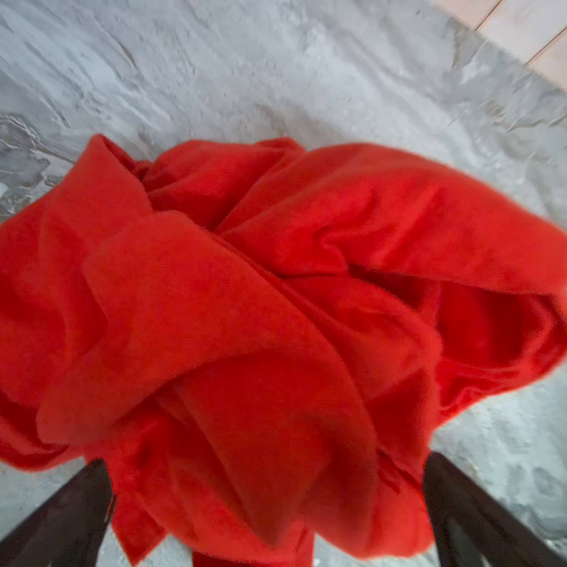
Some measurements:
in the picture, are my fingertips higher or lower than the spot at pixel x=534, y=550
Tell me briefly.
The fingertips are higher in the picture.

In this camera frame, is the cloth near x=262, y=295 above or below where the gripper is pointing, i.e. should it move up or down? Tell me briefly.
The answer is up.

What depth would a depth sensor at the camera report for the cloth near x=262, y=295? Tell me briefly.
Somewhere near 9.1 centimetres.

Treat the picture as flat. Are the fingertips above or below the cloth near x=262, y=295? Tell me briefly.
The fingertips appear below the cloth near x=262, y=295 in the picture.

